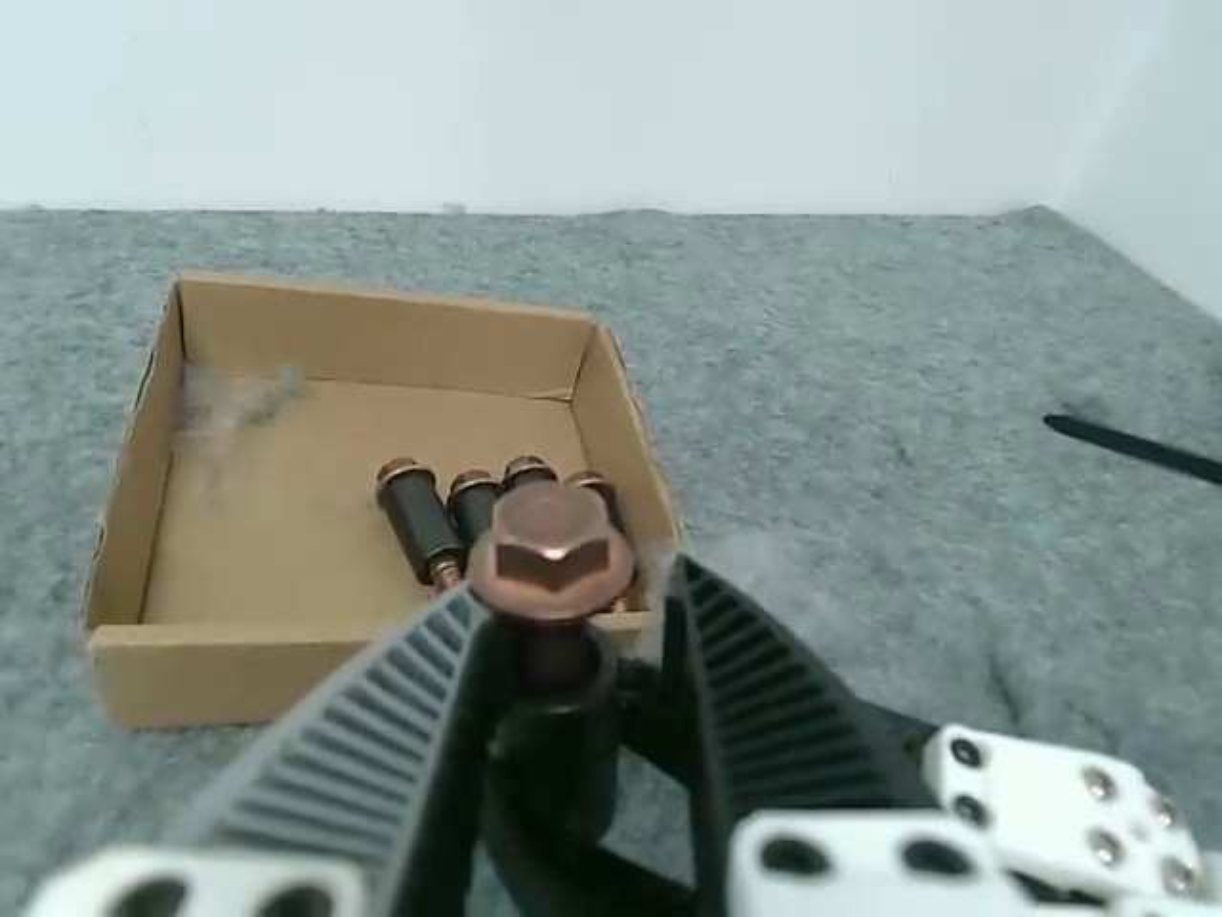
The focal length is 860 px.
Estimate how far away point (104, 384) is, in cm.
32.1
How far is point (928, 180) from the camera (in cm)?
65.7
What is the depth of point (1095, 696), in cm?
32.1
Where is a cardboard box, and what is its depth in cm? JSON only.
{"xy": [239, 583], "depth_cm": 27.8}
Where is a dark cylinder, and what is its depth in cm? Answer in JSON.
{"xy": [409, 497], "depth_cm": 29.4}
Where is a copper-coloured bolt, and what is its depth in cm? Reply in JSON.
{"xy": [548, 564], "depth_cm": 10.9}
